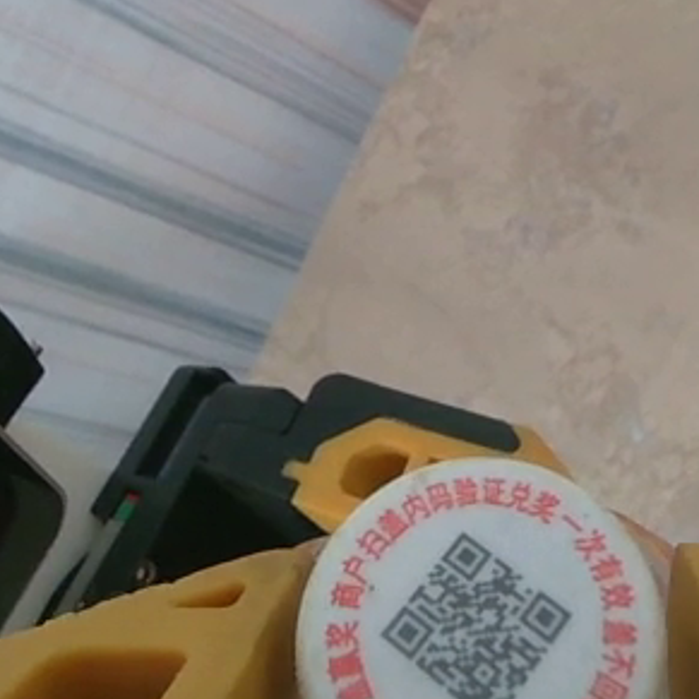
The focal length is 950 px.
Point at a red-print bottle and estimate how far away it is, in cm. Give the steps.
Pixel: (481, 620)
Opposite edges: (296, 644), (664, 644)
Size in the image = 664 - 296 = 368 px
True size ≈ 3.1 cm
Distance from the camera = focal length · true size / size in the image = 950 · 3.1 / 368 = 8.0 cm
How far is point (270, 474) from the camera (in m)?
0.159
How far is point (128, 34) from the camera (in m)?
0.643
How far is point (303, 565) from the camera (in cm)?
8.7
